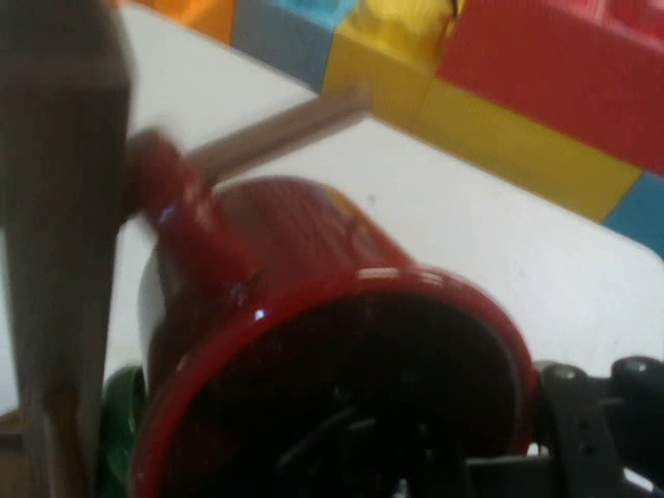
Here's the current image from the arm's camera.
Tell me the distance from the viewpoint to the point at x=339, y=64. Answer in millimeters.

886

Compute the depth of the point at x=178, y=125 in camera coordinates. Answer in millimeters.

540

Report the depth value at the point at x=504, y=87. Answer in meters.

0.815

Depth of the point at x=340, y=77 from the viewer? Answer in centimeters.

89.9

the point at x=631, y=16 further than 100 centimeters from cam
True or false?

False.

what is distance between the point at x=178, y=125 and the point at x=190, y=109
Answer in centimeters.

2.4

